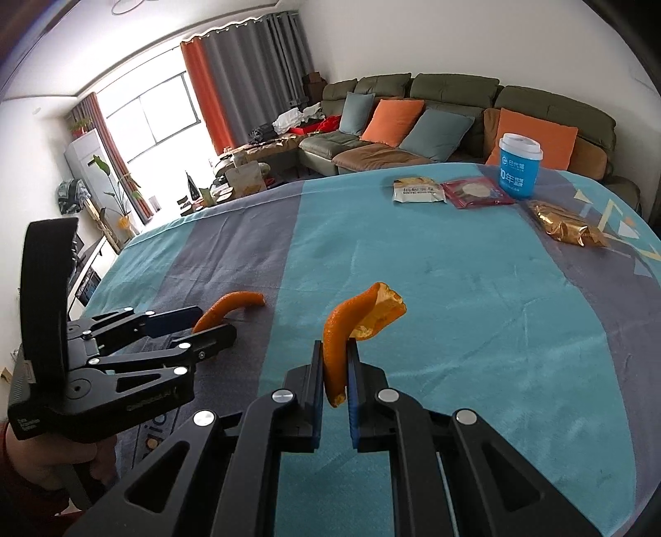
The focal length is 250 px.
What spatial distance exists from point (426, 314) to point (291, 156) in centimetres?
231.0

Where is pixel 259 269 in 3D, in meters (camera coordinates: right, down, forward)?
(-0.070, -0.016, 0.235)

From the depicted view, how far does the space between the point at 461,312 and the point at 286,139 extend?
8.344 ft

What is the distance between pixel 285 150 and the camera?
79.80 inches

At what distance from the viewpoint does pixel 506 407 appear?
10.4 cm

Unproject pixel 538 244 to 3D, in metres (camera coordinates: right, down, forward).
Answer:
(0.198, -0.040, 0.182)

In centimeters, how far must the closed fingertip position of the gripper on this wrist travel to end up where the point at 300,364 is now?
3.7

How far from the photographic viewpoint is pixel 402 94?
146.8 centimetres

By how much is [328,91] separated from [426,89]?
1.53 metres

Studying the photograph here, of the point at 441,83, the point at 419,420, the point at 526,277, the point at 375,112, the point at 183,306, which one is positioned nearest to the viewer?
the point at 419,420

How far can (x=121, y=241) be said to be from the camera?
2393 mm

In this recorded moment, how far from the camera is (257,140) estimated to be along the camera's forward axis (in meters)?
2.44

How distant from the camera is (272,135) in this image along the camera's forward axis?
245.2 centimetres

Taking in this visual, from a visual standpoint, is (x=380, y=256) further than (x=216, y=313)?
Yes

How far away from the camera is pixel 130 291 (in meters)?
0.27

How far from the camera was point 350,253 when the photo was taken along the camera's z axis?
8.80 inches

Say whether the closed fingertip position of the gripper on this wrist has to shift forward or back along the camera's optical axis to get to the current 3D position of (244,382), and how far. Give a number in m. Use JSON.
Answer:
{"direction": "forward", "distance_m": 0.023}

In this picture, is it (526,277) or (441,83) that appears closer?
(526,277)

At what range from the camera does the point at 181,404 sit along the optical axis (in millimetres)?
102

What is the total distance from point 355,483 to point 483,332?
0.12 meters

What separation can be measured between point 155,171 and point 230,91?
73.51 inches

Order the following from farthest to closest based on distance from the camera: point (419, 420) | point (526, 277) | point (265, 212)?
point (265, 212) > point (526, 277) > point (419, 420)

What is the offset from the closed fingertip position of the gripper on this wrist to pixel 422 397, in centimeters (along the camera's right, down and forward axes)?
(4.8, 2.5, -0.5)

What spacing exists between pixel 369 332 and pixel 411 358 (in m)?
0.04

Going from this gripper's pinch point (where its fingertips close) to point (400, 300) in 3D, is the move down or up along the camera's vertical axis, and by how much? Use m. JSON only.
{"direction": "up", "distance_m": 0.029}

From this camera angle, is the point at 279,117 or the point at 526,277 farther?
the point at 279,117

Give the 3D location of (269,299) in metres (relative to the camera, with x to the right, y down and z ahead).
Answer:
(-0.051, 0.011, 0.203)
